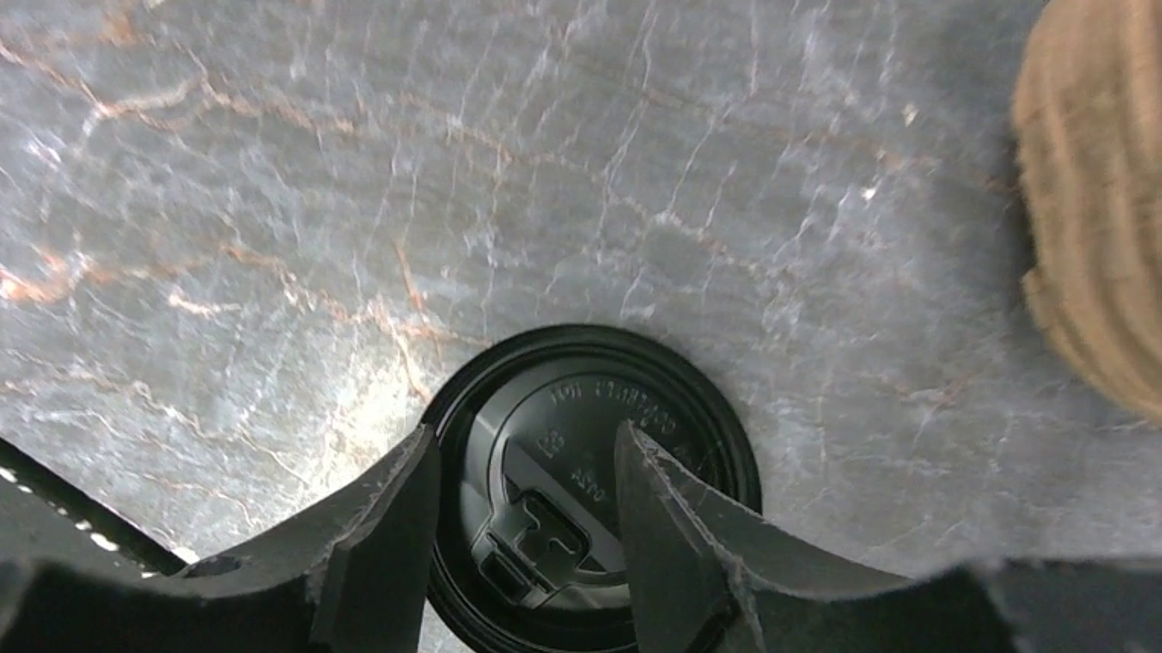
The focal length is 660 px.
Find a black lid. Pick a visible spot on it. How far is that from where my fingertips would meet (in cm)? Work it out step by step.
Where the fingertips would meet: at (526, 442), depth ~ 15.0 cm
Black lid: at (525, 415), depth ~ 18.4 cm
Ahead = object depth - fingertip depth = 18.4 - 15.0 = 3.4 cm
Right of the fingertips ~ -0.1 cm
Down from the fingertips ~ -0.4 cm
Distance = sqrt(ahead**2 + right**2 + down**2) = sqrt(3.4**2 + (-0.1)**2 + (-0.4)**2) = 3.4 cm
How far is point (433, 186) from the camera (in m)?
0.197
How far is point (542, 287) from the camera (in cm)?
19.1
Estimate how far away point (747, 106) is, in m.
0.185
